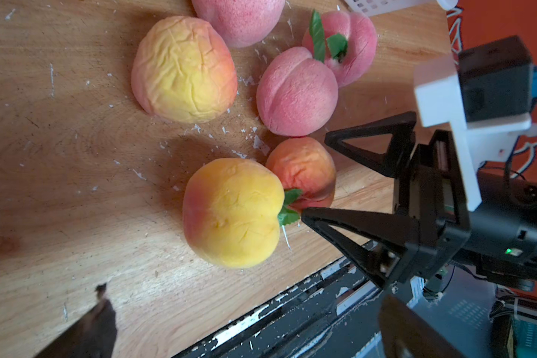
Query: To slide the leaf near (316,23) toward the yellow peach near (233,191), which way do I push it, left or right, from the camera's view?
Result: left
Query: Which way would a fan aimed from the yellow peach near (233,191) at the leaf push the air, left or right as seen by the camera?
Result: right
